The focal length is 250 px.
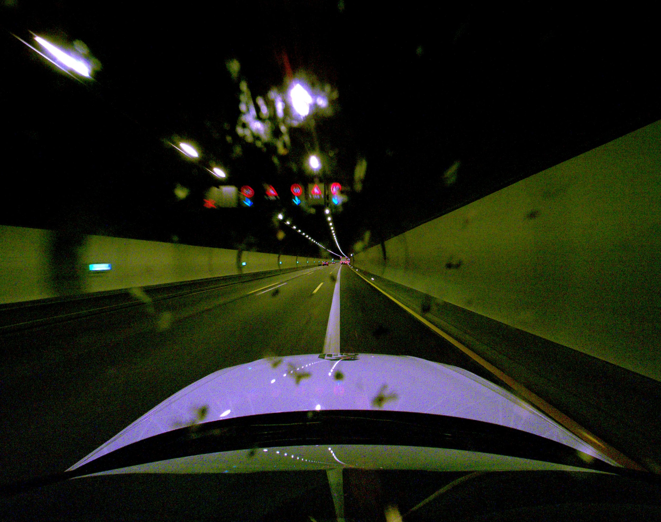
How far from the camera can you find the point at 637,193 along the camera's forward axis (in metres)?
3.16

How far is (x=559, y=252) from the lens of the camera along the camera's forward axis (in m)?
4.34

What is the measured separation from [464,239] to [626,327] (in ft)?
15.3

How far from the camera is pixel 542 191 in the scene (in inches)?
179

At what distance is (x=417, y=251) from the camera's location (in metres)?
12.4

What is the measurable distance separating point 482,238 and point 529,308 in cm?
242

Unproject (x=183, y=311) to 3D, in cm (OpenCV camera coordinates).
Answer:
(-482, 164, 787)

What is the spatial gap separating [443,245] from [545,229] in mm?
4588

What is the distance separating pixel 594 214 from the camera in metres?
3.72

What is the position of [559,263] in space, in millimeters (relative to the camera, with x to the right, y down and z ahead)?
(3924, 76, 4316)

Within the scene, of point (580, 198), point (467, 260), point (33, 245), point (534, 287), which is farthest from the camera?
point (33, 245)

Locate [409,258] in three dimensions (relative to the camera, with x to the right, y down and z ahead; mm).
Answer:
(4129, -62, 13728)

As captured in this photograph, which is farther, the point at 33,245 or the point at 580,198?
the point at 33,245

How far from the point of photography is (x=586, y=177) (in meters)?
3.74

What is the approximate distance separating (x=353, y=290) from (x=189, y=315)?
24.6ft

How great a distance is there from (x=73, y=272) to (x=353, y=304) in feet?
45.2

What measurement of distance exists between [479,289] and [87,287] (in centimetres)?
1741

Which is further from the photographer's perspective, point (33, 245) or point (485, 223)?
point (33, 245)

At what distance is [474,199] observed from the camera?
667 centimetres

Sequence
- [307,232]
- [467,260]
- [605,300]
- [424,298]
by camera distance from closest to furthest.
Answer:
[605,300]
[467,260]
[424,298]
[307,232]

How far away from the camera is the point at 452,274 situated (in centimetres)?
834

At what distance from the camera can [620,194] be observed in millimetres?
3346

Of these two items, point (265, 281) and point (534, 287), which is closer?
point (534, 287)
